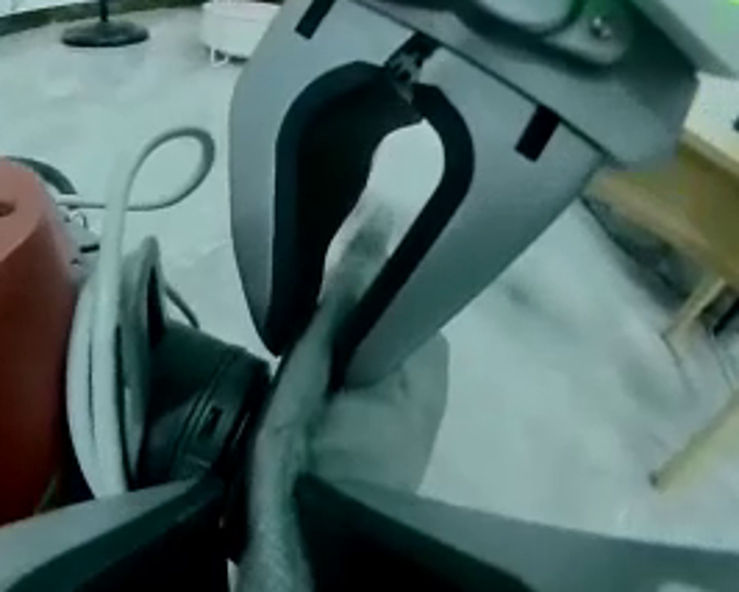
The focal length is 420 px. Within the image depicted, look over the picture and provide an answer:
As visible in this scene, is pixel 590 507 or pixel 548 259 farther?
pixel 548 259

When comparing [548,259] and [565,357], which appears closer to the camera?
[565,357]

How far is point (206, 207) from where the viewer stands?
2.695 feet

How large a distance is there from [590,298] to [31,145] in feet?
4.773

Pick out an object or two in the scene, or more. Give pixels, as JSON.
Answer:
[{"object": "grey dust bag", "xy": [412, 404]}]

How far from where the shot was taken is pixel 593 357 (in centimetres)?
88.0

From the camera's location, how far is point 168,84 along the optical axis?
1221 millimetres

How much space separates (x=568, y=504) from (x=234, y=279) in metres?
0.660

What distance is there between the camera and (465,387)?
0.720 meters

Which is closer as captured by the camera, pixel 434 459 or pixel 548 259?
pixel 434 459

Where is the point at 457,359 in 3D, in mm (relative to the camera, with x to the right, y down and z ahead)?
(155, 112, 756)

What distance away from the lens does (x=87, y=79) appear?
113.4 cm

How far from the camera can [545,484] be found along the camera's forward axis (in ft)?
2.082

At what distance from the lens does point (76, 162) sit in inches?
31.38

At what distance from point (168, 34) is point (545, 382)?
212.3 centimetres

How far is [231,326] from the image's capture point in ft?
2.101

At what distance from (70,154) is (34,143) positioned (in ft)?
0.432

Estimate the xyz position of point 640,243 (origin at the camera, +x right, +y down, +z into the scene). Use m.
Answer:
(0.876, -0.156, 1.301)
